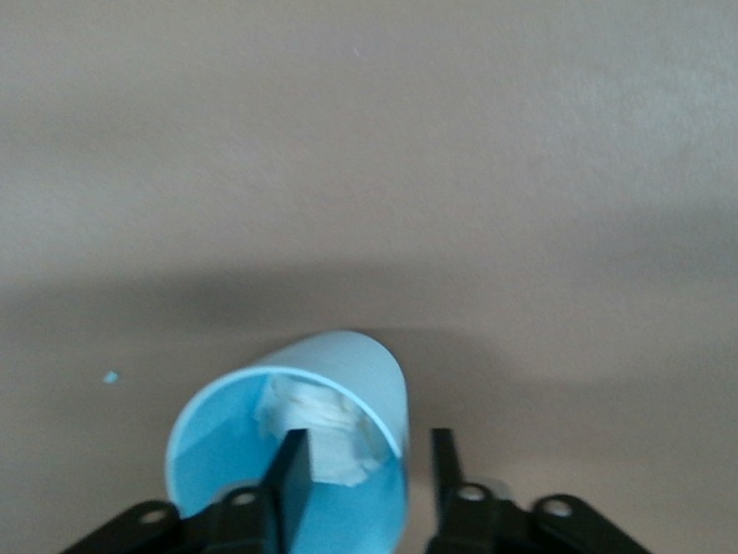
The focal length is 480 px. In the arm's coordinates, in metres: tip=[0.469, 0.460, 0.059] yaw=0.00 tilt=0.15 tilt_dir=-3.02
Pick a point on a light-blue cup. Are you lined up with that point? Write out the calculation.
Light-blue cup: at (353, 525)
Where the gripper would land: (379, 427)
Offset right in the image ≈ -0.006 m
Offset up in the image ≈ -0.026 m
Image right, in the arm's axes = (cos(yaw), sin(yaw)) = (cos(0.00), sin(0.00)) = (1.000, 0.000)
Image up, in the arm's axes = (-sin(yaw), cos(yaw)) = (0.000, 1.000)
Move = offset right · image right + offset up · image up = -0.006 · (1.000, 0.000) + (-0.026) · (0.000, 1.000) = (-0.006, -0.026) m
Target = tip + move = (0.469, 0.460) + (-0.006, -0.026) = (0.463, 0.434) m
Distance to move = √((-0.006)² + (-0.026)²) = 0.027 m
Lined up (within 0.02 m)? 0.027 ≥ 0.02, so no
